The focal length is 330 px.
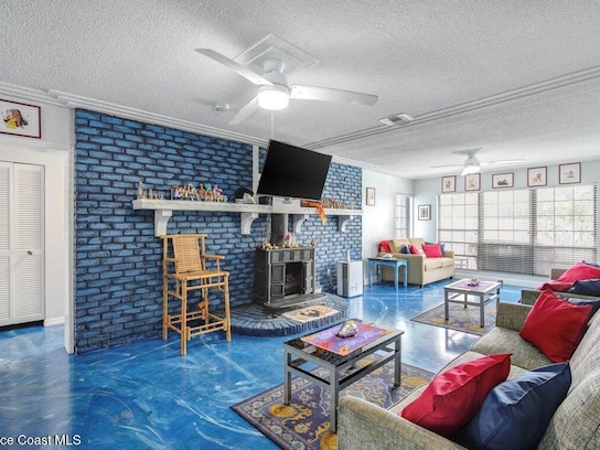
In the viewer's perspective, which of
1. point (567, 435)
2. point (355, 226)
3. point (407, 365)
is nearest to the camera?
point (567, 435)

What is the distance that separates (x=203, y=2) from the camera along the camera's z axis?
1.77 m

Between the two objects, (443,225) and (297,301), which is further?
(443,225)

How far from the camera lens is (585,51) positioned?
236 centimetres

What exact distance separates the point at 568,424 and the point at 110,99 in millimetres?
3773

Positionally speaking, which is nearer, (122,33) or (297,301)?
(122,33)

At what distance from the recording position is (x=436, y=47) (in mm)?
2303

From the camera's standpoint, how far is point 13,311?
3.92 metres

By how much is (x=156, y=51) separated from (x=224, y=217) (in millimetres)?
2461

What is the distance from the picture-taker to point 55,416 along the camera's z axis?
7.19 ft

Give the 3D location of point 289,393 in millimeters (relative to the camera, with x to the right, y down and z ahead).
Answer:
(-79, 1194, 2362)

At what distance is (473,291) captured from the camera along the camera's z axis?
419cm

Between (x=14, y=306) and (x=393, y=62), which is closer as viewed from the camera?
(x=393, y=62)

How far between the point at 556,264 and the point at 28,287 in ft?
28.9

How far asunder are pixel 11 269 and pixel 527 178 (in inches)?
341

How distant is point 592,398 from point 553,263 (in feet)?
23.4

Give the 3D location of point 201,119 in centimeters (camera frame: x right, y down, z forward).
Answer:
(-113, -120, 374)

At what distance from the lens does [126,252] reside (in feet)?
11.6

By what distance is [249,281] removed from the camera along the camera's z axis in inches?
185

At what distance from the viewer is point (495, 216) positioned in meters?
7.46

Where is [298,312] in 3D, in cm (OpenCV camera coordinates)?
(-3, 115, 436)

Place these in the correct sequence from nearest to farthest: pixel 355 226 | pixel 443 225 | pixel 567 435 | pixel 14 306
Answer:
pixel 567 435 → pixel 14 306 → pixel 355 226 → pixel 443 225

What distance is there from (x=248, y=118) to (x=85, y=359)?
9.74ft
